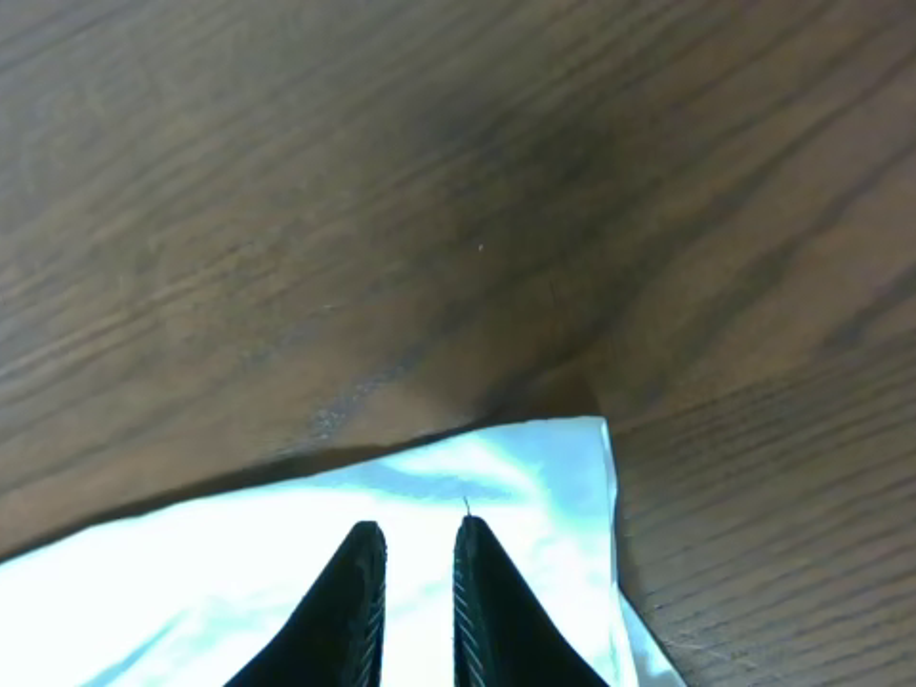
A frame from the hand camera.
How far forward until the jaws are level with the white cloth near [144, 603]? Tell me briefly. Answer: It's 6.6 centimeters.
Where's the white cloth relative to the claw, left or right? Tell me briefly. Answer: The white cloth? left.
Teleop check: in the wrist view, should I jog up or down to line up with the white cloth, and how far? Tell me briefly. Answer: The white cloth is 8.1 centimeters down.
